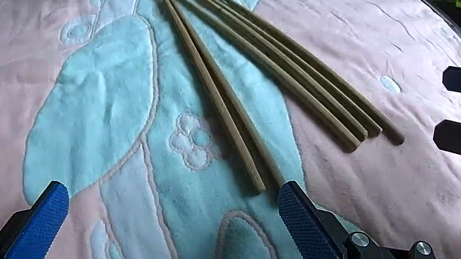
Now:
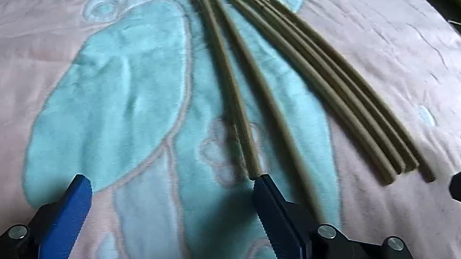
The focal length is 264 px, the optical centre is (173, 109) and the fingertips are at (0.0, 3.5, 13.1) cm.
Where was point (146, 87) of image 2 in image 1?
[120, 94]
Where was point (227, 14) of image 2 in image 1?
[188, 21]
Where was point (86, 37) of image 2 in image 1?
[65, 58]
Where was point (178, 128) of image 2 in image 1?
[150, 126]
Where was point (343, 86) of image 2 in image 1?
[298, 70]
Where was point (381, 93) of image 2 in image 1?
[339, 70]
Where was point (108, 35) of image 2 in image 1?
[83, 54]
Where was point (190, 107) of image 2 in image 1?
[158, 107]
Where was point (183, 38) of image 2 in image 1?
[149, 48]
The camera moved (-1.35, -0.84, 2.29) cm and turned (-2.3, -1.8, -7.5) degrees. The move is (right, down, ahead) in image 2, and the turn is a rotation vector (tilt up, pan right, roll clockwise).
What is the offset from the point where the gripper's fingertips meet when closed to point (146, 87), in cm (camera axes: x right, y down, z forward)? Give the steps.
Match in image 1: (120, 94)
Lens distortion: small
Without the rotation = (120, 94) rotated by (2.3, 1.8, 7.5) degrees = (131, 77)
Parallax in x = 131 - 146 = -15 px
Pixels from centre = 131 - 173 = -42 px
Depth = (focal length * move right - pixels from centre * move ahead) / parallax = (264 * (-1.35) - (-42) * 2.29) / (-15) = (-356.4 - (-96.18)) / (-15) = -260.22 / (-15) = 17.3 cm
Right of the camera = (x - centre x) * depth / focal length = (146 - 173) * 17.3 / 264 = -1.8 cm
Down from the camera = (y - centre y) * depth / focal length = (87 - 109) * 17.3 / 264 = -1.4 cm
Offset = (right, down, depth) - fingertips = (-1.8, -1.4, 17.3) - (0.0, 3.5, 13.1) = (-1.8, -4.9, 4.2) cm
Between the fingers? no
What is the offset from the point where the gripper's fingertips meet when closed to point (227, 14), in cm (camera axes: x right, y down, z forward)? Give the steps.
Match in image 1: (188, 21)
Lens distortion: too large to triangulate
Estimated depth: about 20.5 cm
Right of the camera: about 4.5 cm
Down from the camera: about -7.8 cm
Offset = (right, down, depth) - fingertips = (4.5, -7.8, 20.5) - (0.0, 3.5, 13.1) = (4.5, -11.3, 7.4) cm
Between the fingers? no
